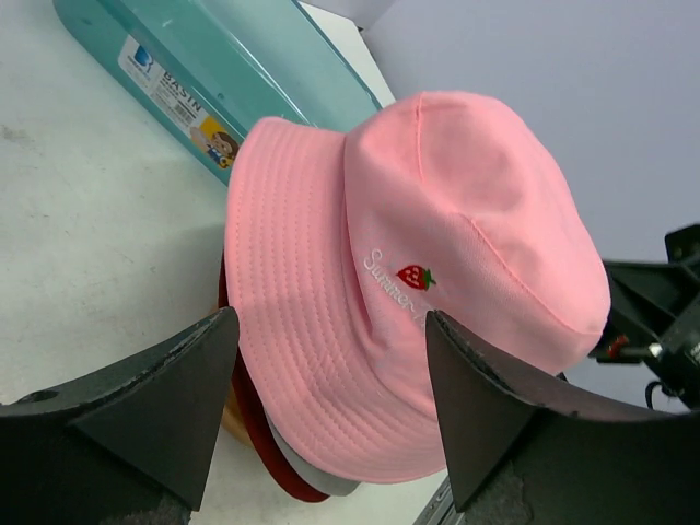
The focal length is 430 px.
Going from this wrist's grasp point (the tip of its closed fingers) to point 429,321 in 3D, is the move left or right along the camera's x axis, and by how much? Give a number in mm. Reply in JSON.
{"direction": "right", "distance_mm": 32}

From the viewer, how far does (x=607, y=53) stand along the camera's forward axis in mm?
639

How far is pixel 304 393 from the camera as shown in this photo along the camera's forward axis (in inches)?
8.82

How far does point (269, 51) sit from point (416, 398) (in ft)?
1.579

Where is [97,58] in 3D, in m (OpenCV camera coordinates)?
(-0.219, -0.183, 0.372)

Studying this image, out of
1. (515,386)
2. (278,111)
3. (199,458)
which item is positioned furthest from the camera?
(278,111)

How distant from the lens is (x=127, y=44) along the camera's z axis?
1.123 ft

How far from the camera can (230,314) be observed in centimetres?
13.8

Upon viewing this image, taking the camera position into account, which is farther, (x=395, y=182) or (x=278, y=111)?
(x=278, y=111)

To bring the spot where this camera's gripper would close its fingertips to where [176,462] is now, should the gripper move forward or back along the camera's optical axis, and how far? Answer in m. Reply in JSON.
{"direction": "back", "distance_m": 0.053}

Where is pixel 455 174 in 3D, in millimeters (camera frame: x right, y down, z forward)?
(52, -45, 206)

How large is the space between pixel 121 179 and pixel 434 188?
27.8cm

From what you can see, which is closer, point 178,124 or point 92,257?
point 92,257

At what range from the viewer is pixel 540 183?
0.642 ft

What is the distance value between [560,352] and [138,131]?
1.243 ft

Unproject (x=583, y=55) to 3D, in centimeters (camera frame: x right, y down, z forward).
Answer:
(36.5, -32.8, 65.8)

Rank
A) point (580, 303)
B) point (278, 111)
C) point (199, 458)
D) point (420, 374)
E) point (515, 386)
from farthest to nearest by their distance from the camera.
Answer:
point (278, 111)
point (420, 374)
point (580, 303)
point (199, 458)
point (515, 386)

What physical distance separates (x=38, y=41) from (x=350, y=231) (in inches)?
13.32

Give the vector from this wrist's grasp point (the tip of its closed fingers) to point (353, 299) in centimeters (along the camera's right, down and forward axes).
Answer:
(0.8, -0.1, 6.9)

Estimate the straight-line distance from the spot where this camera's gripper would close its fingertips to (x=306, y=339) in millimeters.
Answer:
77

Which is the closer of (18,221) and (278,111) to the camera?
(18,221)

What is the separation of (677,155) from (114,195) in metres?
0.730

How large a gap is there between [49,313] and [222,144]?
19.0cm

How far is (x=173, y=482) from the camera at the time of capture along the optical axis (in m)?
0.094

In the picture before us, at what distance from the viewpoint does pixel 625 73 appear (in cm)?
63.2

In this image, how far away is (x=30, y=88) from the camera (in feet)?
1.089

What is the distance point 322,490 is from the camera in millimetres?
253
